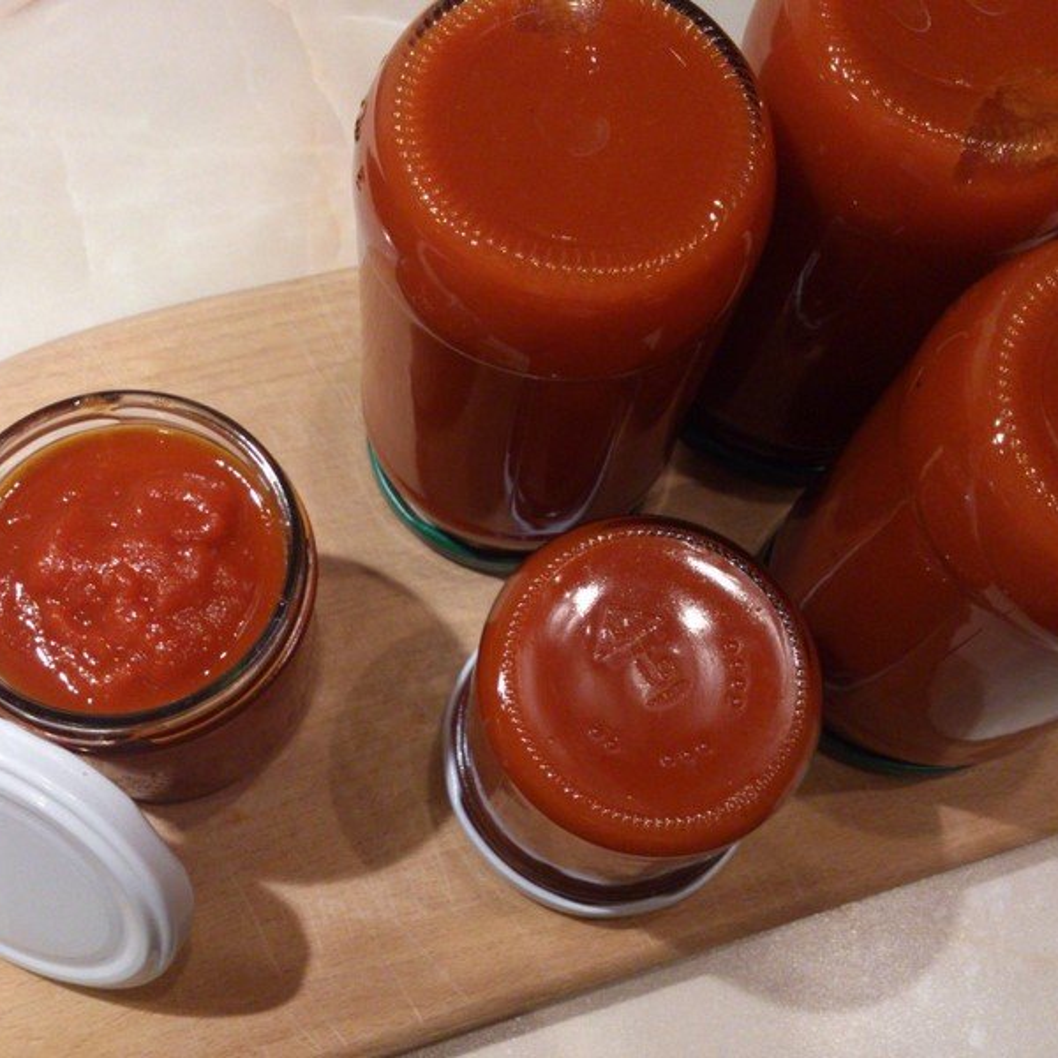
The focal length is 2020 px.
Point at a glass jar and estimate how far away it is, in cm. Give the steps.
Pixel: (129, 586)
Edge pixels: (20, 420), (245, 773)
Size in the image = sqrt((245 - 20)**2 + (773 - 420)**2) = 419 px
Actual size ~ 7.8 cm
Distance from the camera = focal length * actual size / size in the image = 2020 * 7.8 / 419 = 37.6 cm
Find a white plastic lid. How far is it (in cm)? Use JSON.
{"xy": [18, 847], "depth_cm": 35.9}
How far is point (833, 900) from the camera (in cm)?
41.4
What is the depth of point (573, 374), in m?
0.36
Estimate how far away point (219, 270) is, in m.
0.50
